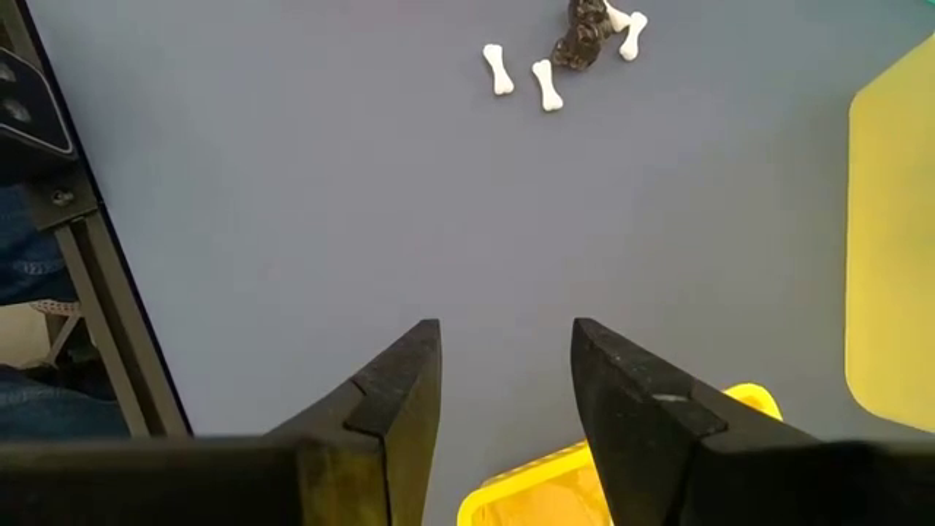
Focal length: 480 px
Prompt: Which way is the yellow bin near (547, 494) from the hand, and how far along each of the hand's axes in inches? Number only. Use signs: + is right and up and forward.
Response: +0.9, -4.2, +2.3

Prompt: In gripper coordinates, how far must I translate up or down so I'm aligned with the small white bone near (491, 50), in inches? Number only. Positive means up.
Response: +2.8

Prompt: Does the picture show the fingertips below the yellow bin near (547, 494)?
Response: no

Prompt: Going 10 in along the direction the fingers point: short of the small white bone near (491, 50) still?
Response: no

